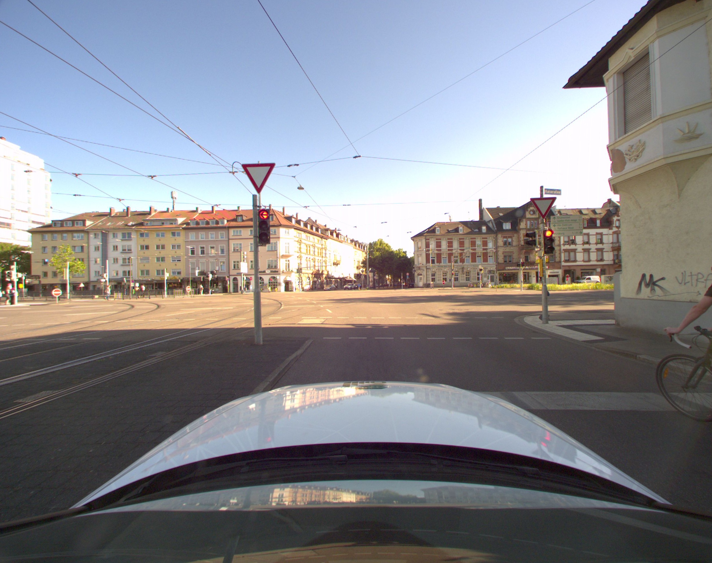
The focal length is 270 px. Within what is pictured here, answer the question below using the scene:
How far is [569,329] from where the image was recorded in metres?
7.72

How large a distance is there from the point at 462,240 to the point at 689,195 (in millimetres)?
53942

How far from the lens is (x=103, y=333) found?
8.17 meters

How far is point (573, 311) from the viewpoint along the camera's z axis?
1137 cm

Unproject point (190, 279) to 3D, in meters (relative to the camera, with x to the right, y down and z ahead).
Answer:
(-36.58, -0.07, 57.09)

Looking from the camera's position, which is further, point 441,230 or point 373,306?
point 441,230

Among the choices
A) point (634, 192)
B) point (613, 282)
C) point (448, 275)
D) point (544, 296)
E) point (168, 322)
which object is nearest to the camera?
point (634, 192)

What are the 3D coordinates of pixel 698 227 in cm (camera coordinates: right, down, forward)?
(734, -112, 579)

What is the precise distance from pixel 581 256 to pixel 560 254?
4455mm

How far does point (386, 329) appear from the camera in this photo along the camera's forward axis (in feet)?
26.7

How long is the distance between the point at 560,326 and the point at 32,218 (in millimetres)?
126943

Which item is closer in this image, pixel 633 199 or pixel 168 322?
pixel 633 199

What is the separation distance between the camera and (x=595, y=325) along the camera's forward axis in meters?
7.93

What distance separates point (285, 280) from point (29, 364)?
55.1 metres

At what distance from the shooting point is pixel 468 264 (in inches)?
2253

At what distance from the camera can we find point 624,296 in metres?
7.52

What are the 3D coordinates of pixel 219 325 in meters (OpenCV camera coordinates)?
(-4.90, 1.54, 9.24)

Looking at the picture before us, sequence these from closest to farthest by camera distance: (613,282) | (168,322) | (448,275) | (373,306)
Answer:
1. (613,282)
2. (168,322)
3. (373,306)
4. (448,275)

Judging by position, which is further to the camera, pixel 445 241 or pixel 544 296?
pixel 445 241

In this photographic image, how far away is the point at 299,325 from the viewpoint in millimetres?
8756

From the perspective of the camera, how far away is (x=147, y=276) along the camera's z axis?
58.6 meters

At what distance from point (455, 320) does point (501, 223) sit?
5686 centimetres

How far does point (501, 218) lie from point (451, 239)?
41.2 ft
